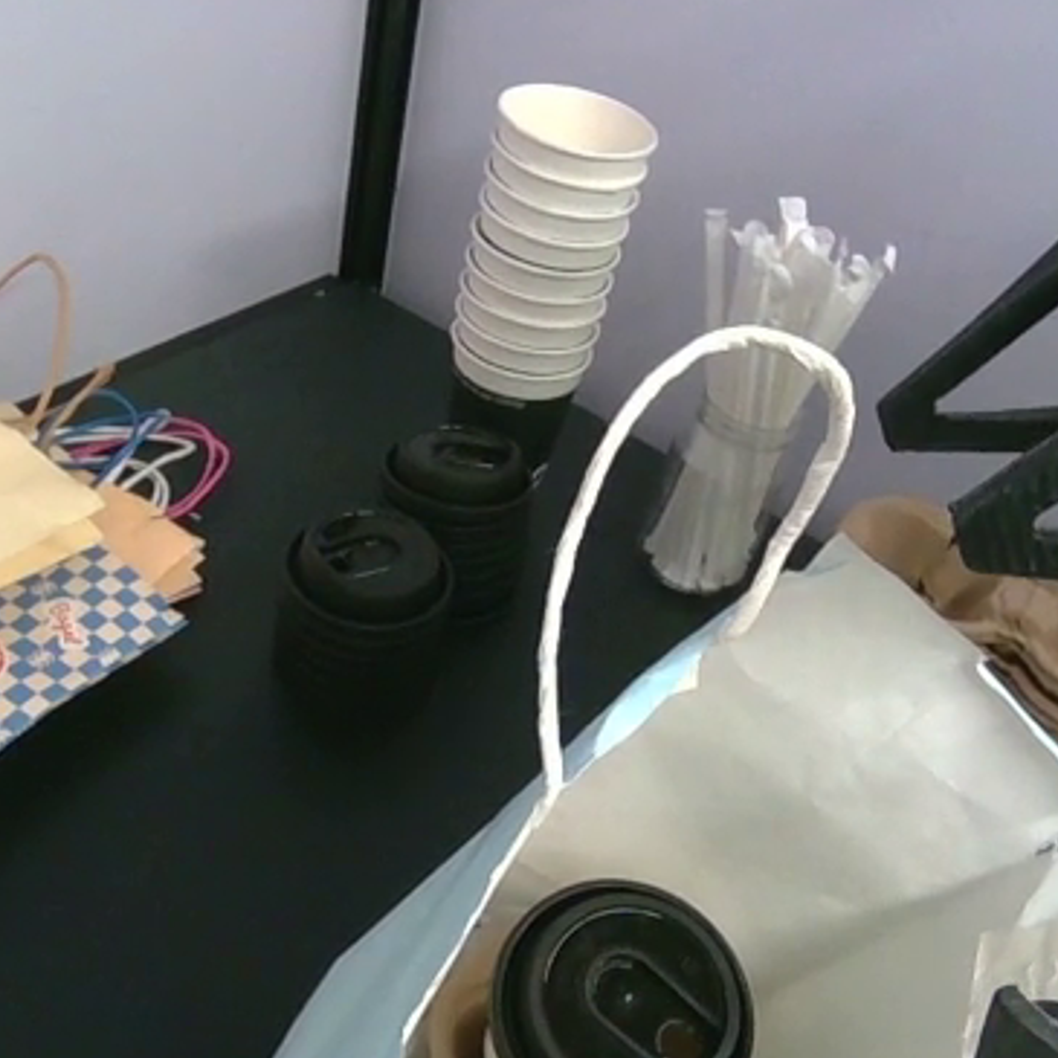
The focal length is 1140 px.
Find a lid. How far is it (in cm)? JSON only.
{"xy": [624, 1015], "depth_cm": 37.0}
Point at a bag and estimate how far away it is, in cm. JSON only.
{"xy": [824, 772], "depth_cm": 36.3}
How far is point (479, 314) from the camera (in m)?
0.670
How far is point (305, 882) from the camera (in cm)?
54.0
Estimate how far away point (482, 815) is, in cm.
58.3
